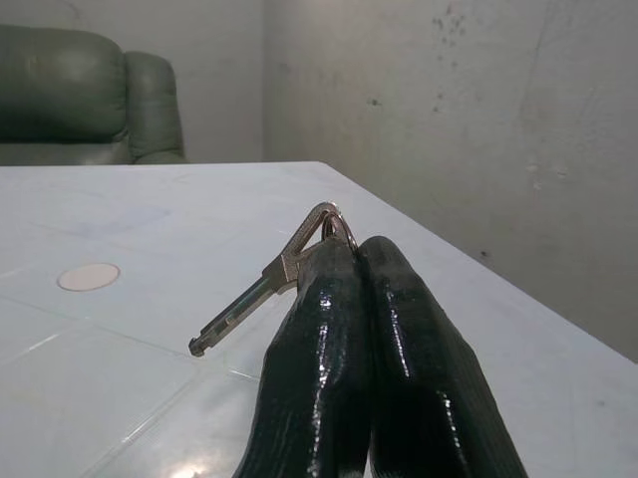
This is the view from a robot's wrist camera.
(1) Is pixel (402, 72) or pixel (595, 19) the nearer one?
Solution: pixel (595, 19)
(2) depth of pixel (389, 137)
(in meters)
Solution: 0.828 meters
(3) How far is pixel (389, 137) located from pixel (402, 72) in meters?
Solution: 0.126 meters
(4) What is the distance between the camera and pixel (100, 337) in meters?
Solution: 0.311 meters
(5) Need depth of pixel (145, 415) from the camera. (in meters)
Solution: 0.246 meters
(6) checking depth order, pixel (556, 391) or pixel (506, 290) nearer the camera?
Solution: pixel (556, 391)
